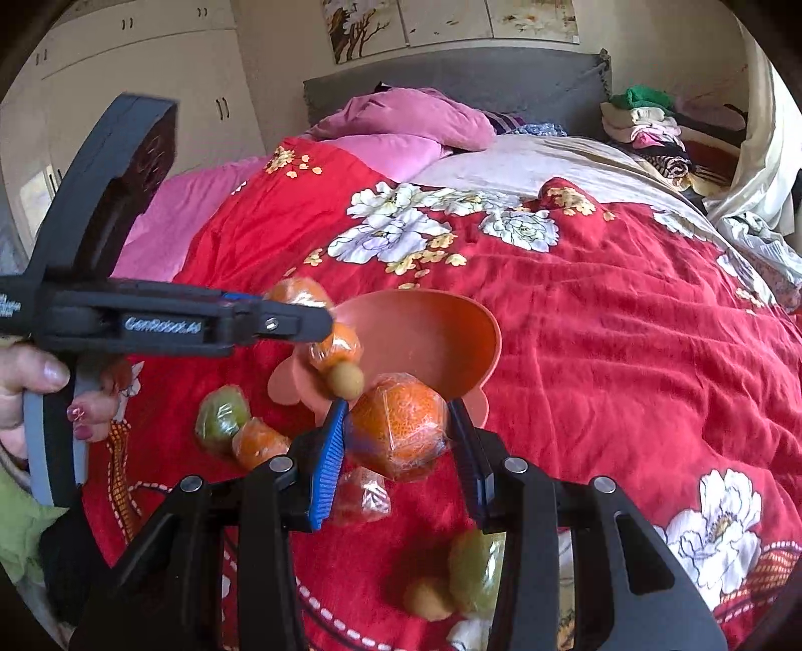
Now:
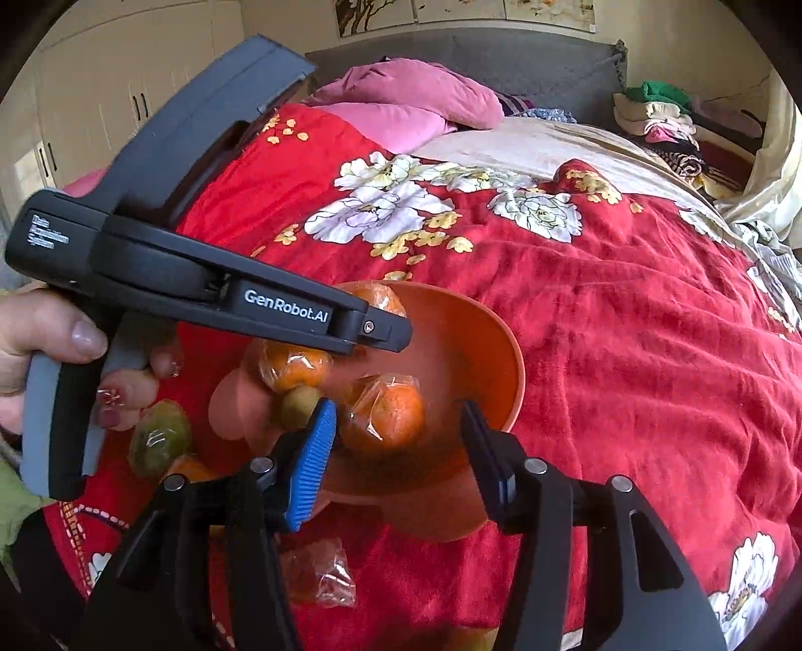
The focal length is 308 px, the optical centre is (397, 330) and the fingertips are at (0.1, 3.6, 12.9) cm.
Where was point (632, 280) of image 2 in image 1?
[594, 276]
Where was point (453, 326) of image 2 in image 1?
[452, 318]
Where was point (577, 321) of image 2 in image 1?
[548, 310]
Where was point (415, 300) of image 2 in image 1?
[424, 301]
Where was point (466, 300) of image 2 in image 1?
[462, 298]
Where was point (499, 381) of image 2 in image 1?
[486, 350]
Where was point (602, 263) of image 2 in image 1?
[570, 265]
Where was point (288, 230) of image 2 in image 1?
[314, 254]
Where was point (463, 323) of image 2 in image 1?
[459, 315]
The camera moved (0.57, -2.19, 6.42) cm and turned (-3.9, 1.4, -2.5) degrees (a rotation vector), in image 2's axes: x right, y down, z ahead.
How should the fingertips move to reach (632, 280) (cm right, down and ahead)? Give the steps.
Match in image 1: (594, 276)
Lens distortion: too large to triangulate
Depth by eye ≈ 17.6 cm
Right of the camera ≈ 17.3 cm
Down from the camera ≈ -3.7 cm
From the fingertips = (right, down, depth) − fingertips = (17.3, -3.7, 17.6) − (0.1, 3.6, 12.9) = (17.2, -7.3, 4.7) cm
Would the fingertips close on that exact spot? no
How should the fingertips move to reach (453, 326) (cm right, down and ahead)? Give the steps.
Match in image 1: (452, 318)
Lens distortion: small
Without the rotation = (452, 318) rotated by (3.9, -1.4, 2.5) degrees = (445, 299)
Parallax in y = 299 − 326 = -27 px
Pixels from centre = 299 − 330 = -31 px
Depth = (focal length × move down − pixels from centre × move ahead) / parallax = (308 × (-2.19) − (-31) × 6.42) / (-27) = (-674.52 − (-199.02)) / (-27) = -475.5 / (-27) = 17.6 cm
Right of the camera = (x − centre x) × depth / focal length = (453 − 397) × 17.6 / 308 = 3.2 cm
Down from the camera = (y − centre y) × depth / focal length = (326 − 330) × 17.6 / 308 = -0.2 cm
From the fingertips = (right, down, depth) − fingertips = (3.2, -0.2, 17.6) − (0.1, 3.6, 12.9) = (3.1, -3.8, 4.7) cm
Would the fingertips close on that exact spot? no
